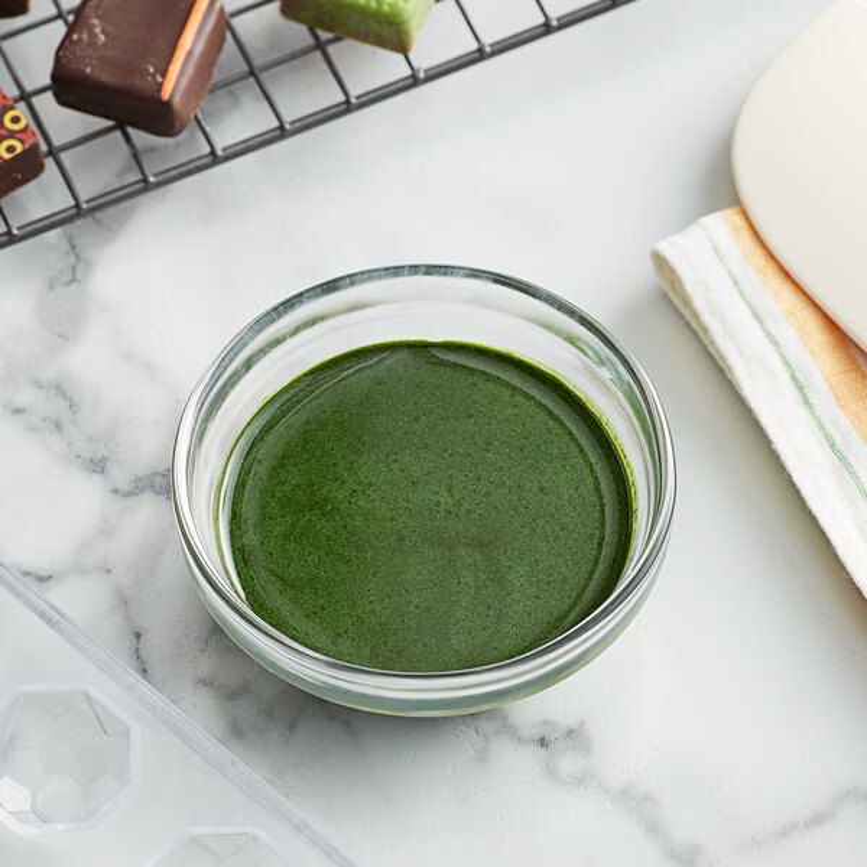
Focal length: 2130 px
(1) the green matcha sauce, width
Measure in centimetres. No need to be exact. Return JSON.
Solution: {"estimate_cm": 8}
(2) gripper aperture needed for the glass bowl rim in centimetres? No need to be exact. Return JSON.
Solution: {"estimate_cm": 9}
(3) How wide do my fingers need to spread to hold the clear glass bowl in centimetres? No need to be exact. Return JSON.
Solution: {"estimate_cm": 9}
